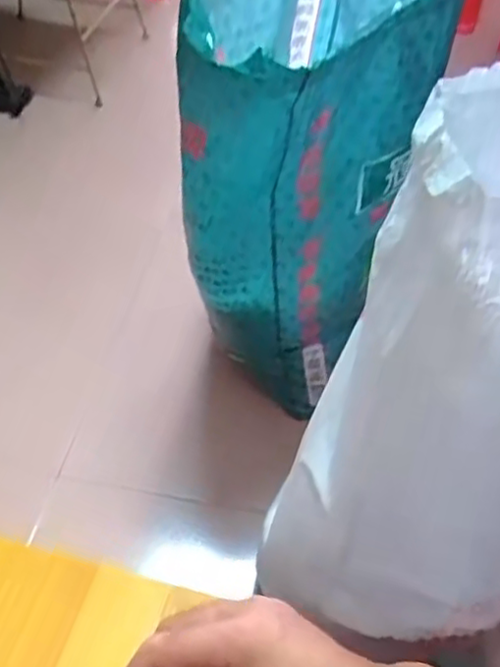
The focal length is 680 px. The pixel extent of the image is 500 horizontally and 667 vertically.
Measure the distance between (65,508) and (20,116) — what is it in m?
0.98

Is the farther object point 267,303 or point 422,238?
point 267,303

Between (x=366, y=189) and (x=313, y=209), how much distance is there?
0.236ft

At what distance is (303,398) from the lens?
1084 mm

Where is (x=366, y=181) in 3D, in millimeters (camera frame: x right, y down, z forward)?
(148, -192, 874)

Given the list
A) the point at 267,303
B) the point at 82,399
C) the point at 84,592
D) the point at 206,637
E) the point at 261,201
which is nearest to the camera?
the point at 206,637

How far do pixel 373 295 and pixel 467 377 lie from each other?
0.299ft

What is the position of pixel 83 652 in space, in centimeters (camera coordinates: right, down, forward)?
(-9.4, 18.0, 37.7)

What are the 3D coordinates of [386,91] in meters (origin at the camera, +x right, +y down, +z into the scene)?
(0.145, -0.256, 0.740)

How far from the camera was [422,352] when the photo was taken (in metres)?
0.42

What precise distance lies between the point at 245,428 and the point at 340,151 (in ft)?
1.46

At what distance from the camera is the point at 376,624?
27.01 inches

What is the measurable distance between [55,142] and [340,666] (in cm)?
149.6

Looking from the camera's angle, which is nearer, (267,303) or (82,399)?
(267,303)

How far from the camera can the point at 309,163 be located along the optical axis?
82.9 cm

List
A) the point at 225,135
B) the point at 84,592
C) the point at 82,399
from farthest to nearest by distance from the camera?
1. the point at 82,399
2. the point at 225,135
3. the point at 84,592

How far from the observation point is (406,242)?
1.417 feet

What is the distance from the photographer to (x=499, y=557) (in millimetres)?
563

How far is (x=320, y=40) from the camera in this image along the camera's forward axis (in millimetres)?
923

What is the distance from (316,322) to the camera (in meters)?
1.00

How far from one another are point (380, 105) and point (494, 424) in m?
0.44

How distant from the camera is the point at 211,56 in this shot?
71.3 centimetres

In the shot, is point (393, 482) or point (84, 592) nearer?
point (84, 592)
